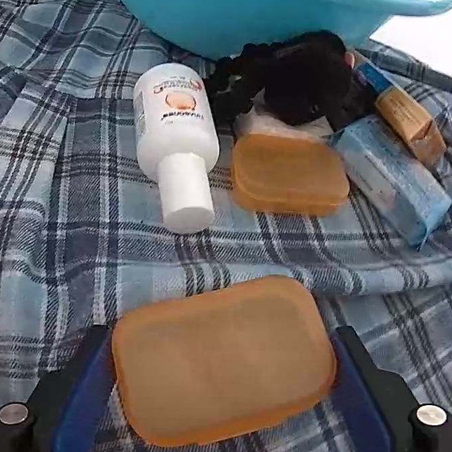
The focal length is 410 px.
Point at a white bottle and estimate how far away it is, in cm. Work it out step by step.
Position in the image: (176, 135)
Opposite edges: (136, 151), (219, 145)
Size in the image = √((219 - 136)² + (151 - 145)²) = 83 px
Actual size ≈ 3.8 cm
Distance = focal length · actual size / size in the image = 410 · 3.8 / 83 = 18.8 cm
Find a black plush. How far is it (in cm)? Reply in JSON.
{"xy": [303, 81], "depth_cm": 20.4}
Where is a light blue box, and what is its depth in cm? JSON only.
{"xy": [390, 182], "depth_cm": 21.1}
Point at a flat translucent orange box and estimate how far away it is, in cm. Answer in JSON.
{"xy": [222, 363], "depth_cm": 10.4}
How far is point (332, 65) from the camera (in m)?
0.200
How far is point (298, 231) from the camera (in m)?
0.208
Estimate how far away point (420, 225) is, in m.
0.207
